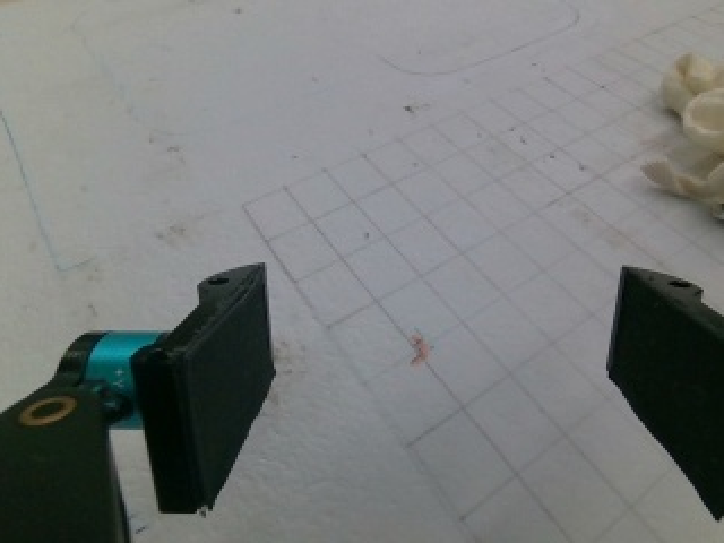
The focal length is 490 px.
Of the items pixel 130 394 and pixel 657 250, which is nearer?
pixel 130 394

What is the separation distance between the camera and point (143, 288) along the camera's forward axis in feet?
0.599

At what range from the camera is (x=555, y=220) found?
0.641 ft

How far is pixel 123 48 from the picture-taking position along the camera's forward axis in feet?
0.968

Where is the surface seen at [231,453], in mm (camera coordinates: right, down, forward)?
(-21, 30, 82)

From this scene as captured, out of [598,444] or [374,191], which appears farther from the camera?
[374,191]

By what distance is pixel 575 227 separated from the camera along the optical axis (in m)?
0.193

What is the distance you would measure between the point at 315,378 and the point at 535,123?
0.549 ft

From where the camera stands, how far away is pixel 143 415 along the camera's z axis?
0.071 meters

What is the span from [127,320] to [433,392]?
107 millimetres

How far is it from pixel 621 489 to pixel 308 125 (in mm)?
197

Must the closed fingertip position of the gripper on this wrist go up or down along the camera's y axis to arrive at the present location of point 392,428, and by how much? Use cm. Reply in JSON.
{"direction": "down", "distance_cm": 3.9}

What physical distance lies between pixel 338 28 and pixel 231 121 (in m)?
0.108

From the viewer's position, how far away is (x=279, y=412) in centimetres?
15.0

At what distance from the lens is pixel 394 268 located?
18.4 cm

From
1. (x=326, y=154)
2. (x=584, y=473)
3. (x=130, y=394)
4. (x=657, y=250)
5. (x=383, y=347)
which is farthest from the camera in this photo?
(x=326, y=154)

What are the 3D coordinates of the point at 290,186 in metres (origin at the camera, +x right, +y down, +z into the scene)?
(-0.030, -0.037, 0.214)

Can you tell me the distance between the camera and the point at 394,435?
14.4cm

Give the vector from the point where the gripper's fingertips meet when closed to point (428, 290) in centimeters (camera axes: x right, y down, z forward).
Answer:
(0.7, -0.1, 6.3)

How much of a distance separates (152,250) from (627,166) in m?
0.206

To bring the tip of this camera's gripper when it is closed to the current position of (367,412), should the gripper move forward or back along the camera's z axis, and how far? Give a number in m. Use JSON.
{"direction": "forward", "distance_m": 0.036}

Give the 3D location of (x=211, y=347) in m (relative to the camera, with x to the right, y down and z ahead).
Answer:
(-0.023, 0.011, 0.076)

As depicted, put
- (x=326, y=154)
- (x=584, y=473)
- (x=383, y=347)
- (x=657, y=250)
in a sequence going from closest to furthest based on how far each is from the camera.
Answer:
(x=584, y=473) < (x=383, y=347) < (x=657, y=250) < (x=326, y=154)

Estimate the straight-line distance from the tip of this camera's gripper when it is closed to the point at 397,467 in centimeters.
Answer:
5.5

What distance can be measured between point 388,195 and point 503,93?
10.0 cm

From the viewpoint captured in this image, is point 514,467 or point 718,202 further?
point 718,202

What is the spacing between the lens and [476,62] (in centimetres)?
27.6
